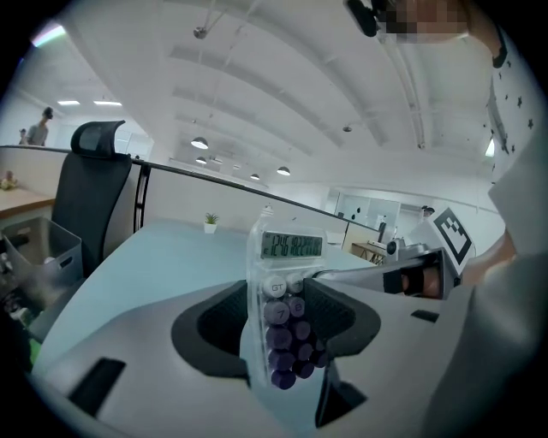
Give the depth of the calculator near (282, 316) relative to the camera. 0.08 meters
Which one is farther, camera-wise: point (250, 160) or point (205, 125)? point (250, 160)
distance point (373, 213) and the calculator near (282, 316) 5.92 meters
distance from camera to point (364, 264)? 0.67 meters
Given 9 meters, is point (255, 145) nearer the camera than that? yep
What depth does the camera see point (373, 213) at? 4.47 meters
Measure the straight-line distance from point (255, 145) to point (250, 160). 1.26 meters
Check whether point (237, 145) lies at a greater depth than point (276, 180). nope
